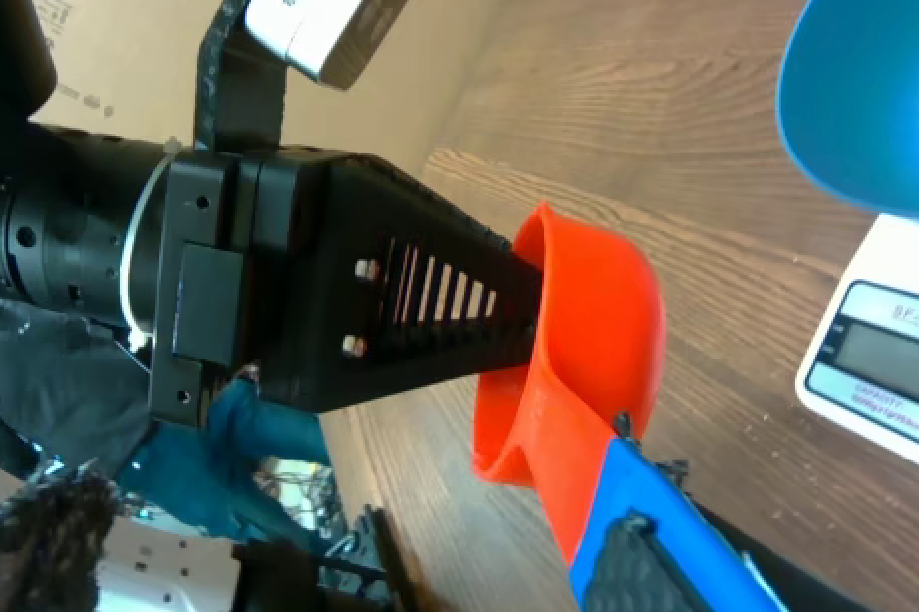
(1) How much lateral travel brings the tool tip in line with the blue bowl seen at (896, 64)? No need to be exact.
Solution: 22 centimeters right.
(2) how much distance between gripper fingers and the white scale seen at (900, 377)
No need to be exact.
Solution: 27 centimeters.
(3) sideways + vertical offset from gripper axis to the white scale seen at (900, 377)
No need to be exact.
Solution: 22 centimeters right and 8 centimeters down.
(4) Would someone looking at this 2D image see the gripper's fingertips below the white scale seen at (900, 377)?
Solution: Yes.
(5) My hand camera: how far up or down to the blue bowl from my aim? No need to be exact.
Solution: 4 centimeters up.
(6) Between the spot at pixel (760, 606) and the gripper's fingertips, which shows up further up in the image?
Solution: The gripper's fingertips.
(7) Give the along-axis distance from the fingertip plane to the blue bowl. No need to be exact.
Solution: 21 centimeters.
